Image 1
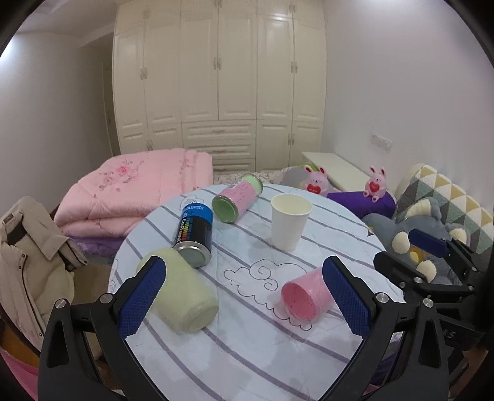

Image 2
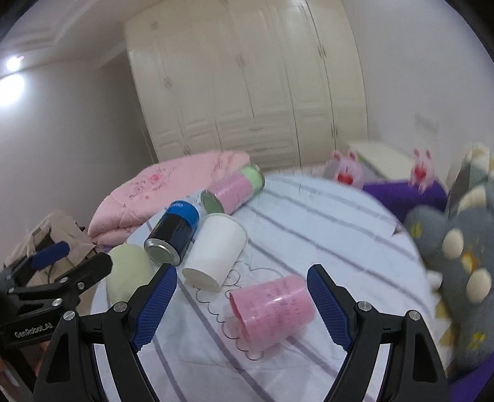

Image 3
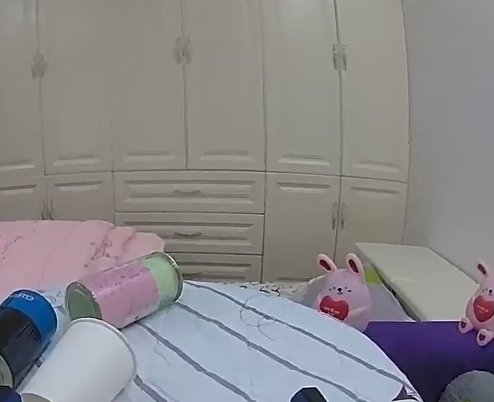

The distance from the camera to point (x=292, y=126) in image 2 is 1.847 m.
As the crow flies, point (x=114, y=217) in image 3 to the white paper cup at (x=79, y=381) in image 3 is 1.937 m.
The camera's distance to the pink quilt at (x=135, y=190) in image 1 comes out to 0.867 m.
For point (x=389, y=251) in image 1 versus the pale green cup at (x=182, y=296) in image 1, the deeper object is point (x=389, y=251) in image 1.
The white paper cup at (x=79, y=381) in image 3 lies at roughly 0.244 m from the camera.
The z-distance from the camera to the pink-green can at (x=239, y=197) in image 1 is 0.397 m.
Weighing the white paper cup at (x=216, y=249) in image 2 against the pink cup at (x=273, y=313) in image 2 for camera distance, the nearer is the pink cup.
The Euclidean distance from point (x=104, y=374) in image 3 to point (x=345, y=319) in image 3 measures 0.521 m.
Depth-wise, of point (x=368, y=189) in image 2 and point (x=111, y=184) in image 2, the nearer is point (x=368, y=189) in image 2.
